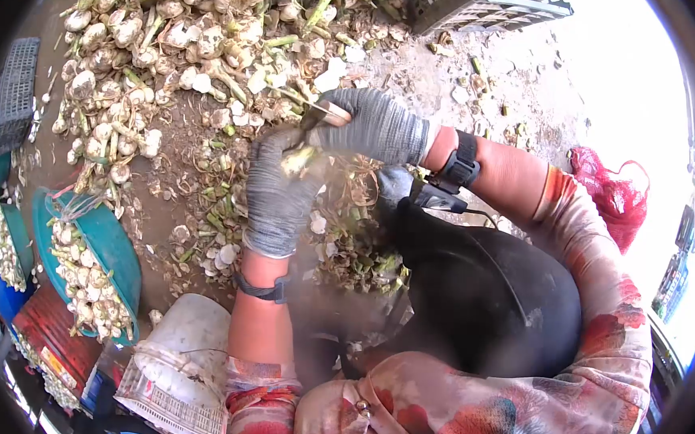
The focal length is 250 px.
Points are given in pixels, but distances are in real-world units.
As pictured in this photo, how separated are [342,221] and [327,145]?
0.25 m

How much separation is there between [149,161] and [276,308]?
0.47m

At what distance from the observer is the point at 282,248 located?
0.844 feet

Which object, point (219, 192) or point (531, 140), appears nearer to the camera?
point (219, 192)

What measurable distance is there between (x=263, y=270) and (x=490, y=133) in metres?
0.55

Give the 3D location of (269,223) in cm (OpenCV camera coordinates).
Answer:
(-8.0, 0.7, 24.6)

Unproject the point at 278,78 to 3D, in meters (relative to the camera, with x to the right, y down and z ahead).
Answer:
(-0.123, -0.252, 0.382)

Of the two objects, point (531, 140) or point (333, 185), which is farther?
point (531, 140)

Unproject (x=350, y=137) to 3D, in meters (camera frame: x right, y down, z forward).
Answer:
(0.003, -0.080, 0.240)

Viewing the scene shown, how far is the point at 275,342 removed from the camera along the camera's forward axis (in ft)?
0.90

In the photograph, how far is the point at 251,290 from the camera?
0.25 m

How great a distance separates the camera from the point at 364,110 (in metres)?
0.23

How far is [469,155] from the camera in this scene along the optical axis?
0.740ft

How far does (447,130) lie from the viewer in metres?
0.23

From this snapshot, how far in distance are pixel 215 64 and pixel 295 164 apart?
0.28 m

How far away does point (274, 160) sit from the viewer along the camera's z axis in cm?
24.2

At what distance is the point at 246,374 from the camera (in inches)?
9.39

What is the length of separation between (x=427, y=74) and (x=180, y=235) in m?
0.66

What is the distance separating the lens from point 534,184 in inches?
8.17

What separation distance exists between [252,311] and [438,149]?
0.27 meters
